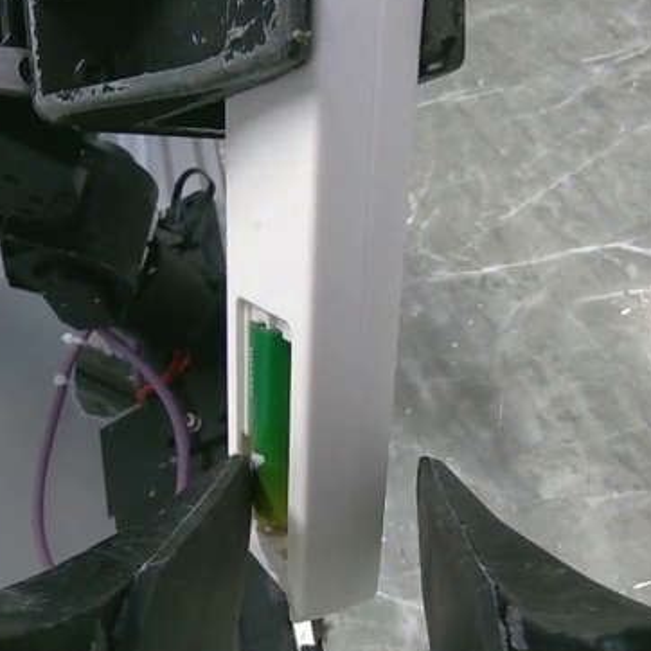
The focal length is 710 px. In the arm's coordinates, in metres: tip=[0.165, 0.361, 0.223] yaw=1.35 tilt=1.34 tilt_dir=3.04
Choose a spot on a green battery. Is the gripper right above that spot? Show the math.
Green battery: at (270, 353)
Where the gripper would land: (333, 473)
Error right in the image ≈ 0.000 m
Error up in the image ≈ 0.016 m
Image right, in the arm's axes = (cos(yaw), sin(yaw)) = (cos(1.35), sin(1.35)) = (0.219, 0.976)
Image up, in the arm's axes = (-sin(yaw), cos(yaw)) = (-0.976, 0.219)
Move = error right × image right + error up × image up = 0.000 × (0.219, 0.976) + 0.016 × (-0.976, 0.219) = (-0.016, 0.004) m
Goal = tip + move = (0.165, 0.361) + (-0.016, 0.004) = (0.149, 0.365) m
Distance to move = √((-0.016)² + 0.004²) = 0.016 m
Lined up (within 0.02 m)? 0.016 < 0.02, so yes
